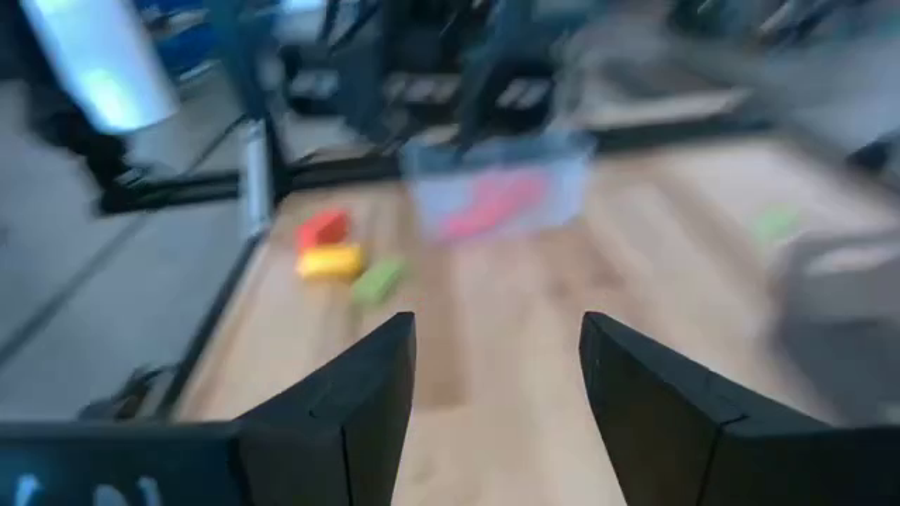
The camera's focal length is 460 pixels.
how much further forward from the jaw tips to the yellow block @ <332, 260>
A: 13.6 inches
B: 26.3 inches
A
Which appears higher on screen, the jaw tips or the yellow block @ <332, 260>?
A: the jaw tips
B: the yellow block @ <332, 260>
B
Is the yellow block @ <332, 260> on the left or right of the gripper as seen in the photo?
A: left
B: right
A
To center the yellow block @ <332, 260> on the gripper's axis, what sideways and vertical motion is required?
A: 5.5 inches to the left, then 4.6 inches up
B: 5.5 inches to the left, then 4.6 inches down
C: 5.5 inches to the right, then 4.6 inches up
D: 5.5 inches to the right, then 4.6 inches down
B
